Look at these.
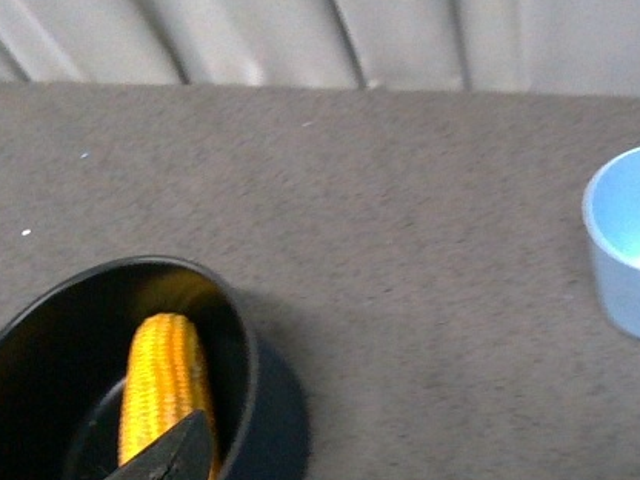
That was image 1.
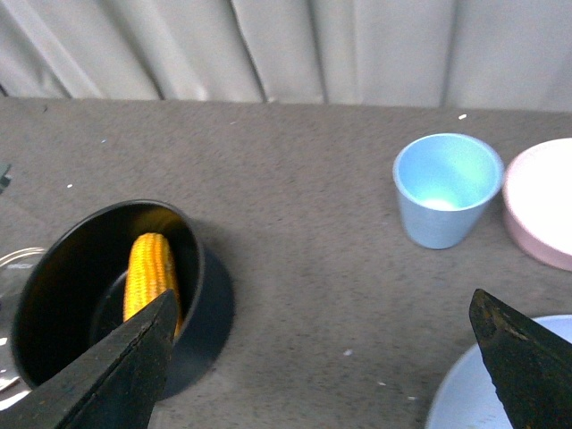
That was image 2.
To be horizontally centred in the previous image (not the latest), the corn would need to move right.
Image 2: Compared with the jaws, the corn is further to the left in the image.
